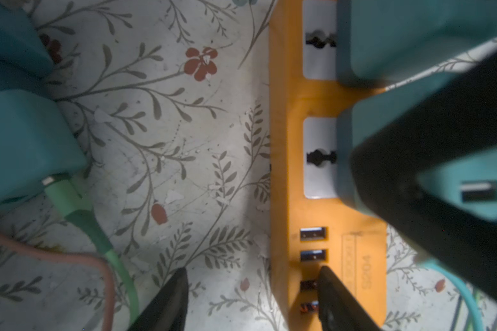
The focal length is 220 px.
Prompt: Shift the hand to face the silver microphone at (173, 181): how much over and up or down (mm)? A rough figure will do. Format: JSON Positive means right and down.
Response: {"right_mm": null, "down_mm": null}

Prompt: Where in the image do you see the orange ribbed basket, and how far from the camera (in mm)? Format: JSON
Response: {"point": null, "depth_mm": null}

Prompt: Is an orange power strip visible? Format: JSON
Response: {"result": true}

